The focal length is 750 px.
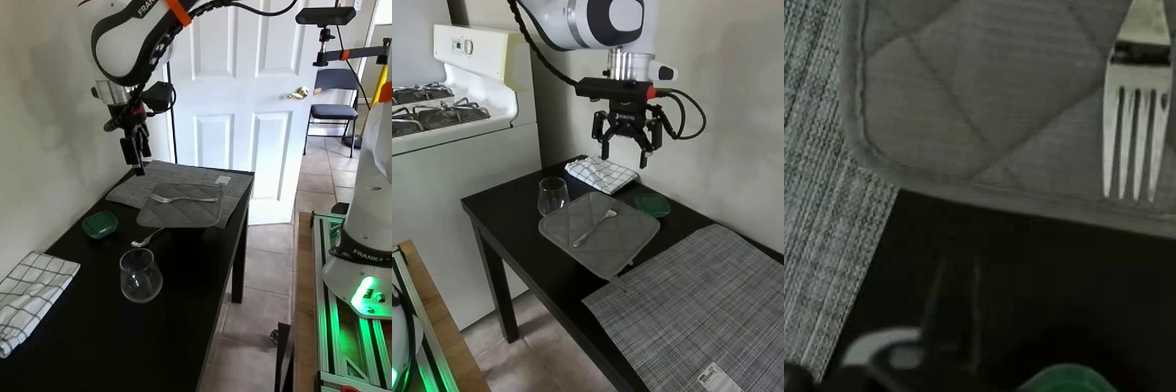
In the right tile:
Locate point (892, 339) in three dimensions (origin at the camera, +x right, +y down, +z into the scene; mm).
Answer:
(-48, 79, 416)

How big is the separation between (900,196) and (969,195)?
12.4 cm

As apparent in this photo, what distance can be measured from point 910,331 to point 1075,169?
0.18m

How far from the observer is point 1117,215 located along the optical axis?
0.894 feet

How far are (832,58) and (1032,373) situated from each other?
0.648ft

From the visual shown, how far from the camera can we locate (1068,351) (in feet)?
1.33

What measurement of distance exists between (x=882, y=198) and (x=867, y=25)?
145 mm

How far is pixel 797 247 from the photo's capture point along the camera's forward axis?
410 millimetres

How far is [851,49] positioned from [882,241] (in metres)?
0.15

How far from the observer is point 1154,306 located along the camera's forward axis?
39.2cm

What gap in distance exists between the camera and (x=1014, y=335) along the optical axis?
0.41 metres

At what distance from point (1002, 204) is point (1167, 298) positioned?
0.502 ft

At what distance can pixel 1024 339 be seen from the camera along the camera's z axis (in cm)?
40.7

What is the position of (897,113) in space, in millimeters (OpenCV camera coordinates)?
(-29, -30, 272)

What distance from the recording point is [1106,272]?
391mm

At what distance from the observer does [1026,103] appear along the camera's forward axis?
0.868 feet

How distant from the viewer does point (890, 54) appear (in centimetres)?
26.7

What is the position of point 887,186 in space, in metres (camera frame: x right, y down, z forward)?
(-0.048, -0.005, 0.395)
